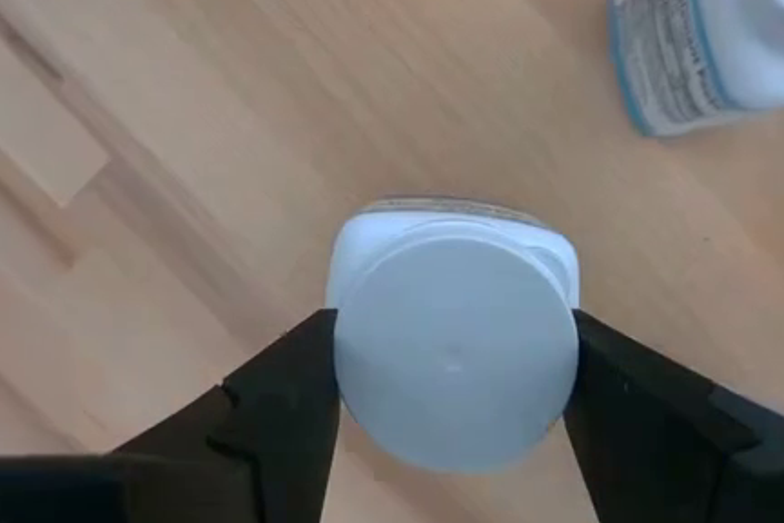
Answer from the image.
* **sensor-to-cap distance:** 9 centimetres.
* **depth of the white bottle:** 9 centimetres.
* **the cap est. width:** 4 centimetres.
